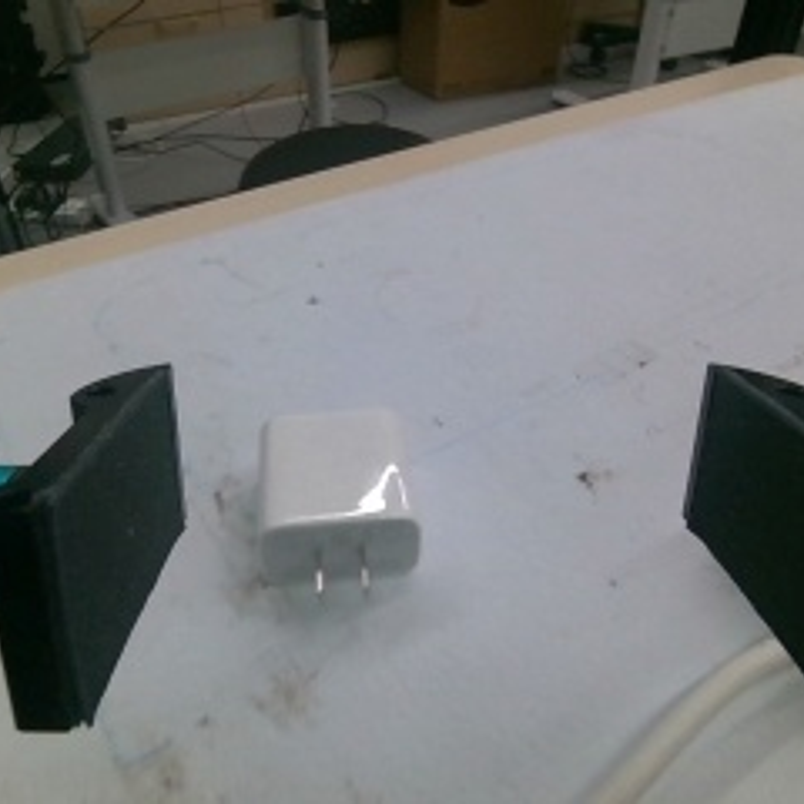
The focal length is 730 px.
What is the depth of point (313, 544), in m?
0.211
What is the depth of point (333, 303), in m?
0.345
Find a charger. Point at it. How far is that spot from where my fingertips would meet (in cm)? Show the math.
Where the fingertips would meet: at (434, 449), depth ~ 11.4 cm
Charger: at (340, 527), depth ~ 20.9 cm
Forward = object depth - fingertip depth = 20.9 - 11.4 = 9.5 cm
Right of the fingertips ~ -1.9 cm
Down from the fingertips ~ 2.9 cm
Total distance = sqrt(forward**2 + right**2 + down**2) = sqrt(9.5**2 + (-1.9)**2 + 2.9**2) = 10.1 cm
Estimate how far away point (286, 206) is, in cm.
42.4
